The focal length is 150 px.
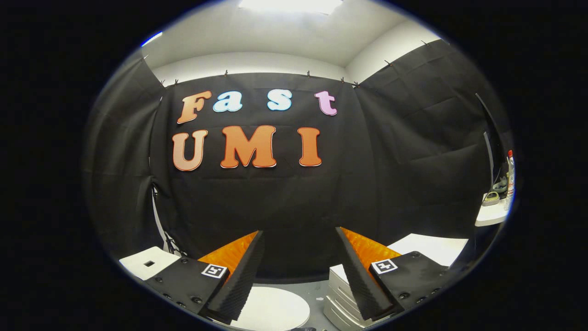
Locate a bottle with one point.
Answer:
[510, 179]

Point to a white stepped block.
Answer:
[338, 293]

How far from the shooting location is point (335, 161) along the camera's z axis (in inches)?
46.04

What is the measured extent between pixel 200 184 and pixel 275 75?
1.315 meters

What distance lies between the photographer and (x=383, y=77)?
1.015m

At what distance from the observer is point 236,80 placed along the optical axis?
3.558 ft

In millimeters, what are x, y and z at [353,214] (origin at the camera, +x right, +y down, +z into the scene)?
(445, 408, 1137)

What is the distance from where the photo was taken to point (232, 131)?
39.71 inches

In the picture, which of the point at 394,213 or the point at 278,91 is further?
the point at 278,91

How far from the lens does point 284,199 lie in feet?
3.448

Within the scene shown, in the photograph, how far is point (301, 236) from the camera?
1.055 metres

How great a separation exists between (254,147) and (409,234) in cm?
145.3

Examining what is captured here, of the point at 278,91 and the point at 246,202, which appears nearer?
the point at 246,202

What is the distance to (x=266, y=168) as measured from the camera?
1045 mm

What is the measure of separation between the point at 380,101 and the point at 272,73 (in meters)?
1.102

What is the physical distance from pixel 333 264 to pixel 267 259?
58.6cm

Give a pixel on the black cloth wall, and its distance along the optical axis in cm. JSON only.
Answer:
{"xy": [275, 202], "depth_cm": 103.6}

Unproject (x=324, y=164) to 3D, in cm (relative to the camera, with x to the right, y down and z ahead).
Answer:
(19.4, -6.5, 114.6)

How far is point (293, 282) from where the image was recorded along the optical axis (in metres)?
1.025
